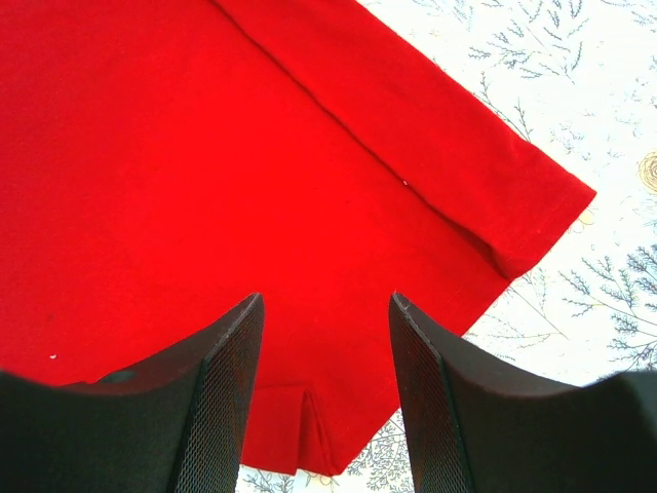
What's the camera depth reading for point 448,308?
10.5in or so.
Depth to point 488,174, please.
About 11.0in.
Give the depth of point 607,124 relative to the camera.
That's 11.5in.
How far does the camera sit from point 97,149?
Its depth is about 11.7in.
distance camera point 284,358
10.3in, roughly.
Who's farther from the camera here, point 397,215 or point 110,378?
Point 397,215 is further away.
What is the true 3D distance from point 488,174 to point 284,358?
Somewhere around 7.4in.
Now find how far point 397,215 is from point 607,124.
My estimate is 6.7in.
